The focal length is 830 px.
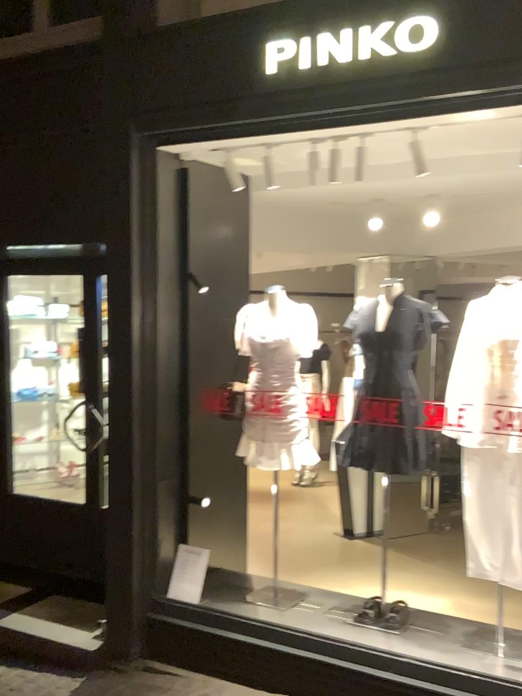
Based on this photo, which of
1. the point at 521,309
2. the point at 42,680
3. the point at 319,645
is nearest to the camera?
the point at 521,309

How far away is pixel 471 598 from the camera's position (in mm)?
4489

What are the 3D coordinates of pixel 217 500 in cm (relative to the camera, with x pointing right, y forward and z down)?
(-26, 495, 91)

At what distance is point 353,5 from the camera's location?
3709 millimetres

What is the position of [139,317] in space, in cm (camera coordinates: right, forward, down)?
(-64, 445, -16)

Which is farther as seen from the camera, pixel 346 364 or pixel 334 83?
pixel 346 364

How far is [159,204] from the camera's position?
447 centimetres

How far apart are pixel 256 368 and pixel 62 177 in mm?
1590

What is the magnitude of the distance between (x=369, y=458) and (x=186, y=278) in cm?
151

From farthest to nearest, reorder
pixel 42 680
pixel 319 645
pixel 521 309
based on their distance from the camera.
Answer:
pixel 42 680
pixel 319 645
pixel 521 309

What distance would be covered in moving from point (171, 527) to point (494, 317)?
2.20 metres

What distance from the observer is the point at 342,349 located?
419cm

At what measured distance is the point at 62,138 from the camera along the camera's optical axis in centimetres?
478

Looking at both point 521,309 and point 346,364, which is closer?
point 521,309

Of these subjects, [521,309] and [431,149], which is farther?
[431,149]

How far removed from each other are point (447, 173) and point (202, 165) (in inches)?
53.8

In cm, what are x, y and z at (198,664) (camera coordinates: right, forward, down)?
(-33, 431, 167)

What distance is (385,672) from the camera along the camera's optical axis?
3.76 m

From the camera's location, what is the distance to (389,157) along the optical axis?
4.29 meters

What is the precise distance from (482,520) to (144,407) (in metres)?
1.85

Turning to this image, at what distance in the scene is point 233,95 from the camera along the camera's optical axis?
408cm

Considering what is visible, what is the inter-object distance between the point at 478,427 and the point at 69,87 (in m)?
2.88

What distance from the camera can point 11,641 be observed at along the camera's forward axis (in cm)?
469
